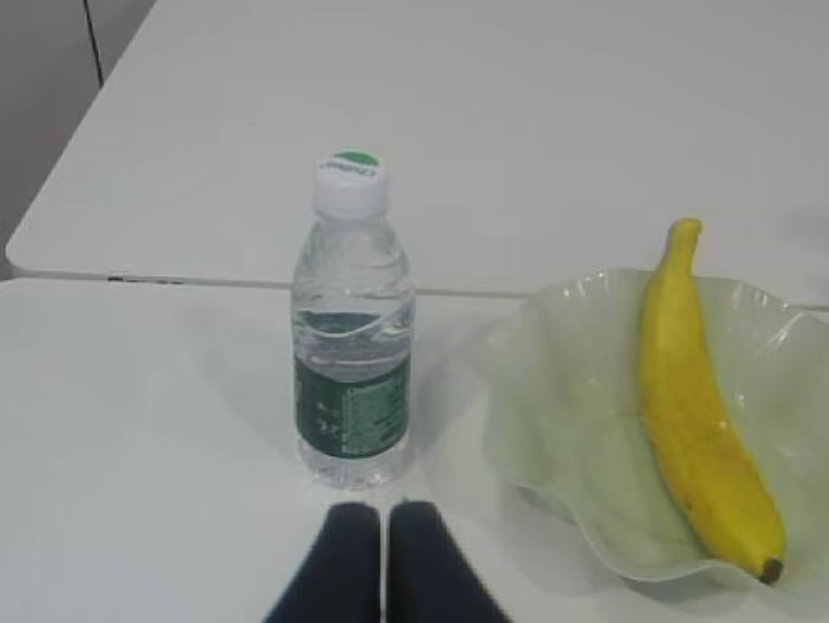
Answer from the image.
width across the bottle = 5.5 cm.
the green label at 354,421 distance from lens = 43.9 cm.
